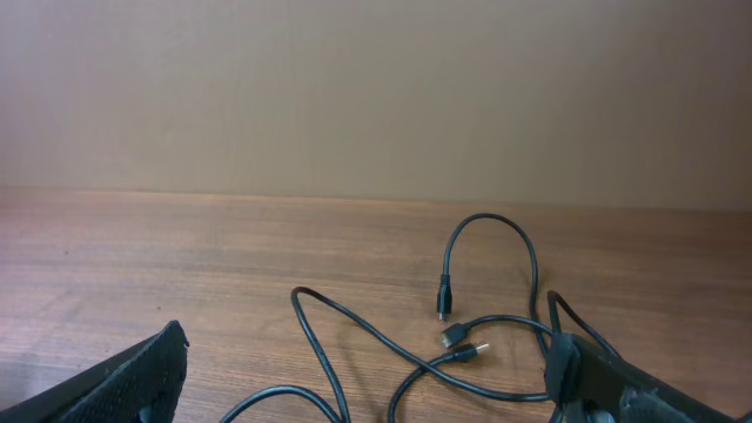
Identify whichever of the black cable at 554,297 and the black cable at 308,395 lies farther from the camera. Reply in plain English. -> Depth comparison of the black cable at 554,297 and the black cable at 308,395: the farther is the black cable at 554,297.
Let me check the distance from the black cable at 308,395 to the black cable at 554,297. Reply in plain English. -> From the black cable at 308,395 to the black cable at 554,297 it is 11in.
